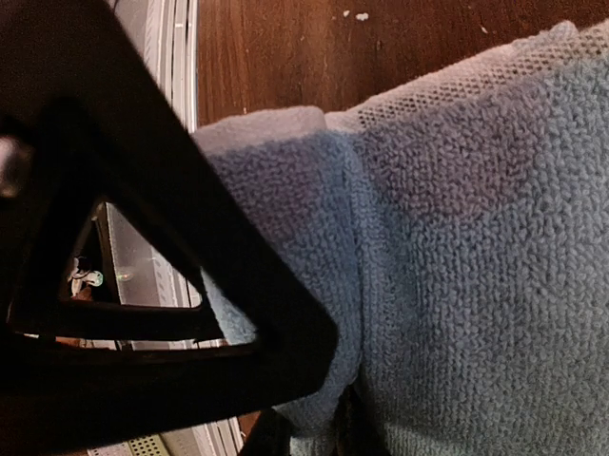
(1) Before grasping the towel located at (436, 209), does the gripper need to go left?
Solution: nope
(2) In the wrist cam view, is the towel up or down from where the gripper points, and by how much?
Solution: I'd say 66 millimetres up.
